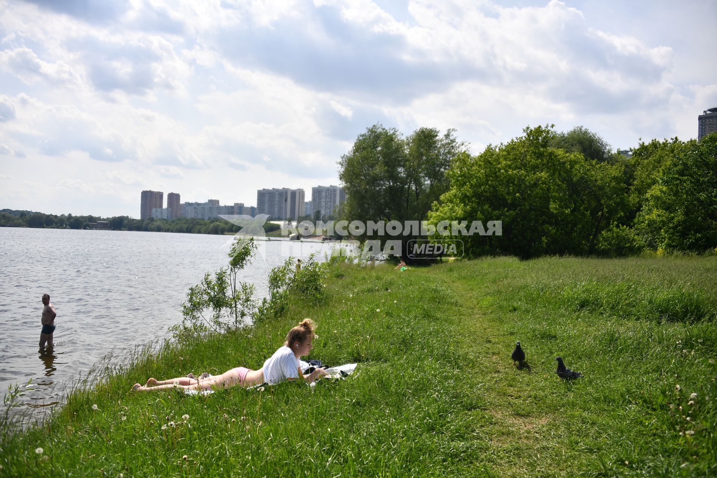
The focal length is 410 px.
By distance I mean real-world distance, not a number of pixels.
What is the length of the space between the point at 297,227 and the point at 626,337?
58256mm

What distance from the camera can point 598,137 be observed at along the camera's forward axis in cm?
4772

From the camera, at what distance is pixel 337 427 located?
426cm

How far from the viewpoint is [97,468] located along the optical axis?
346cm

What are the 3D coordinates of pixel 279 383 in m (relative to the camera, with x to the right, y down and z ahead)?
(-1.11, 2.05, 5.77)

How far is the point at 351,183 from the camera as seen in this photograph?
39812mm

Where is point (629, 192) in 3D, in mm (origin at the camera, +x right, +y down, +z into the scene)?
(24282, -4200, 36562)

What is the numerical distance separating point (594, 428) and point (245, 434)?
11.8 ft

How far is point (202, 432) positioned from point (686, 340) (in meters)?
7.19

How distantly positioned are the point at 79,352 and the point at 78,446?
9.89 meters

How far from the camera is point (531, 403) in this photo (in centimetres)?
513

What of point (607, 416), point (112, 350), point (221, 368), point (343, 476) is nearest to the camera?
point (343, 476)

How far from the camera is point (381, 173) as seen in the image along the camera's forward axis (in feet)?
128

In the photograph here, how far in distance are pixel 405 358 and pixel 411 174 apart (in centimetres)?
3560

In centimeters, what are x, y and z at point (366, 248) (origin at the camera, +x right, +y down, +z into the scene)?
(70, 87, 3569)

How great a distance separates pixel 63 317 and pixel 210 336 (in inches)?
384

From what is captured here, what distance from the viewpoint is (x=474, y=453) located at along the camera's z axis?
4.02 m

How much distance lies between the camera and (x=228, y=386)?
5.79 meters

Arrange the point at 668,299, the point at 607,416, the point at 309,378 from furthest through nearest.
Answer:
the point at 668,299, the point at 309,378, the point at 607,416

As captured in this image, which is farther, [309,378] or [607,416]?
[309,378]

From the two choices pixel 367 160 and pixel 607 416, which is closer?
pixel 607 416

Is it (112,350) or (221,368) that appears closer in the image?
(221,368)

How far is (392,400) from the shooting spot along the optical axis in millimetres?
5023
